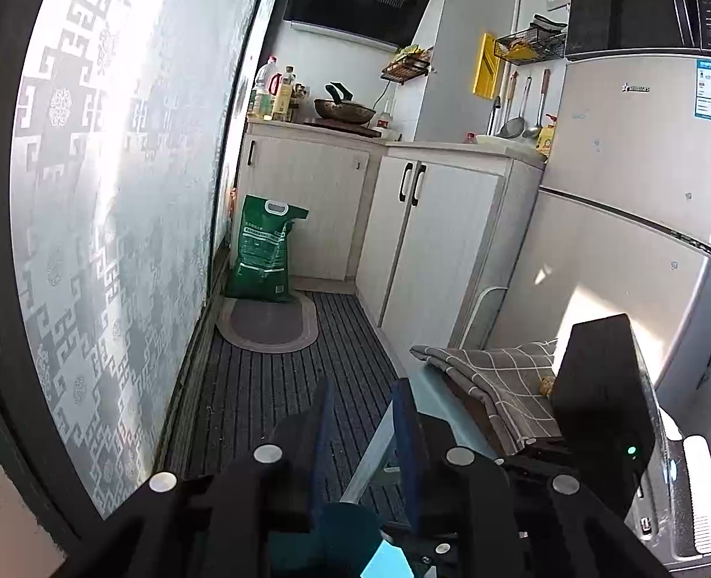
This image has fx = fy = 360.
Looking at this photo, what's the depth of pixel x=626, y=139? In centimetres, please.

40.9

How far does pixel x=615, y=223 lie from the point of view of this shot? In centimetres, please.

44.1

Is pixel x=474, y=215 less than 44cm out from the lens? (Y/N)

N

